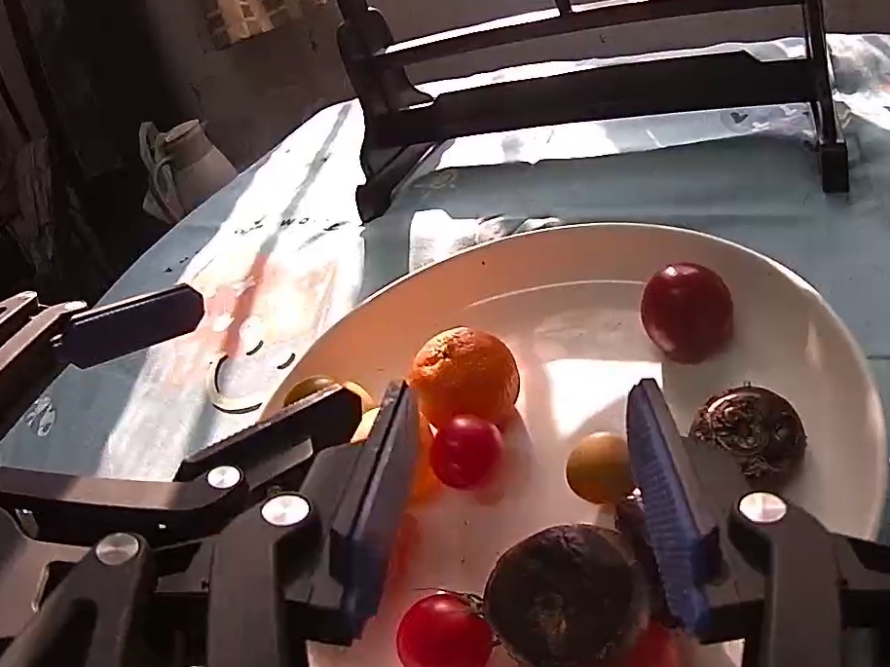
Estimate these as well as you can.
(1) If the yellow oval fruit at [597, 463] and the dark brown wrinkled fruit at [565, 605] were towed in a line straight toward the camera, would the yellow oval fruit at [597, 463] be in front?
Solution: no
(2) Someone sharing the camera's viewpoint is told to glance toward the yellow oval fruit at [597, 463]. With 12 o'clock straight ahead, should they glance nearer 9 o'clock or 3 o'clock?
Solution: 3 o'clock
(3) To stretch a string straight from the camera to one object, which needs the shorter string, the yellow oval fruit at [597, 463] or the dark brown wrinkled fruit at [565, 605]?
Solution: the dark brown wrinkled fruit
(4) Cropping in from just one edge, from which edge, top or bottom, would the dark red fruit at [684, 310] survive longer than the yellow oval fruit at [597, 463]?
Solution: bottom
